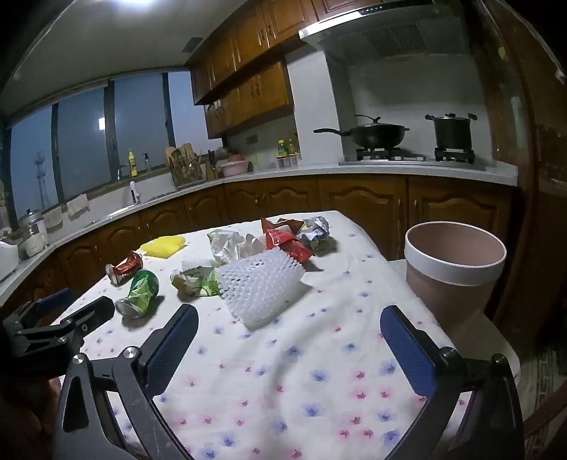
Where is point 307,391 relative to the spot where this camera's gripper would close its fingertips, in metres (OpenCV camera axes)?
(0.015, 0.090, 0.024)

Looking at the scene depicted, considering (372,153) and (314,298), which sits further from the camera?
(372,153)

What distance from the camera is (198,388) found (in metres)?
0.161

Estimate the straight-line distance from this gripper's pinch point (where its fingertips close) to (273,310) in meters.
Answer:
0.147

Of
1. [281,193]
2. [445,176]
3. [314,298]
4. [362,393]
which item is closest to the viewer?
[362,393]

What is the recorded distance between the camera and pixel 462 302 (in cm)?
24.7

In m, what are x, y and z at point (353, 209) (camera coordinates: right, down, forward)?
(0.308, -0.157, 0.992)

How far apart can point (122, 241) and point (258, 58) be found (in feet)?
5.276

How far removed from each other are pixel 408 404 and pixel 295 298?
7.69 inches

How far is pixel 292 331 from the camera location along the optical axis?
0.224 m

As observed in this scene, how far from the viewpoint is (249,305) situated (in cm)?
25.3

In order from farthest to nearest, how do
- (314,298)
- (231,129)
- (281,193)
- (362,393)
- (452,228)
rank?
(231,129)
(281,193)
(452,228)
(314,298)
(362,393)

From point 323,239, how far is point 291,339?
9.12 inches

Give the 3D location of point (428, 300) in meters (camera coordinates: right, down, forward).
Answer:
(0.227, 0.093, 0.289)

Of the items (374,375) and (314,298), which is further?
(314,298)

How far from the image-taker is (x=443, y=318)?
278 mm

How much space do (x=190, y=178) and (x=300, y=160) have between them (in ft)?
3.415

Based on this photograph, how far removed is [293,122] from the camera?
5.430 feet

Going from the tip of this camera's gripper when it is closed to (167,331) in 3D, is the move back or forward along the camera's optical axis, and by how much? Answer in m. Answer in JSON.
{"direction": "back", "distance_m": 0.051}

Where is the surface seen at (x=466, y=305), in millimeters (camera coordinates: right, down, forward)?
(279, 99, 246)

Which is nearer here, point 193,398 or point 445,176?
point 193,398

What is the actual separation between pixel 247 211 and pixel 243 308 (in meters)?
1.370

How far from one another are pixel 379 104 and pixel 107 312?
160.9 centimetres

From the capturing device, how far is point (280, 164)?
1.654m

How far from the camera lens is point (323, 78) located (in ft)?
3.535

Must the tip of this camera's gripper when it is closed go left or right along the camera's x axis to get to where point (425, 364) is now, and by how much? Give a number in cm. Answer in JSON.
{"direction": "right", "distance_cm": 5.1}

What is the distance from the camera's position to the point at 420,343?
6.8 cm
